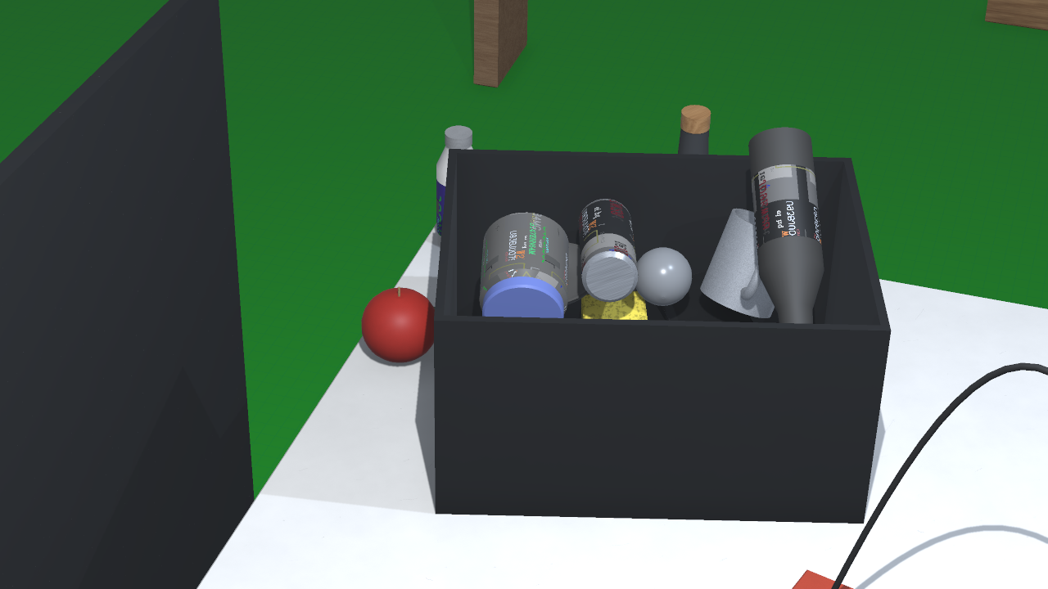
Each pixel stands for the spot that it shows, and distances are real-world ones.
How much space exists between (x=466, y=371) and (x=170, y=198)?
0.622 m

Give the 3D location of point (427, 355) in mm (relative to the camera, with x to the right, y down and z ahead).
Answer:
(-100, 63, 2154)

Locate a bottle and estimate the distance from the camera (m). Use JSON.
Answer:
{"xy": [787, 221], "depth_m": 1.921}

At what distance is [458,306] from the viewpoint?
7.104 feet

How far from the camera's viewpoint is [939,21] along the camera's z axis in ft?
15.991

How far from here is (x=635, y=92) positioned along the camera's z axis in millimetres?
4559

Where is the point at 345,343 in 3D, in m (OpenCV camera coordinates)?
(-0.323, 0.088, 3.756)

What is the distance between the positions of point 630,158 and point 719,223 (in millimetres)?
119

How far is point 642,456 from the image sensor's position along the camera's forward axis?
1902 millimetres

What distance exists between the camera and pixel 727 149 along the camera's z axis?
14.306ft

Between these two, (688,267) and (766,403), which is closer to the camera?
(766,403)

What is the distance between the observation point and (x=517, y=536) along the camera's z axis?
1.919m

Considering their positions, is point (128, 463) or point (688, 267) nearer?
point (688, 267)

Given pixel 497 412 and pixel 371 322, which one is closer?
pixel 497 412

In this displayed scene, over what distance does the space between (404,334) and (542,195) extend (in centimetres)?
19.8

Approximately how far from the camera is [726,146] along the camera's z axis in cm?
436.9

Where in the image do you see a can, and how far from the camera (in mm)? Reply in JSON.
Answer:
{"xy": [607, 250], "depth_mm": 1951}

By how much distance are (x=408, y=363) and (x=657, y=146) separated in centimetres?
229.0

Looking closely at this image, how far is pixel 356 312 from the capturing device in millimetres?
3838
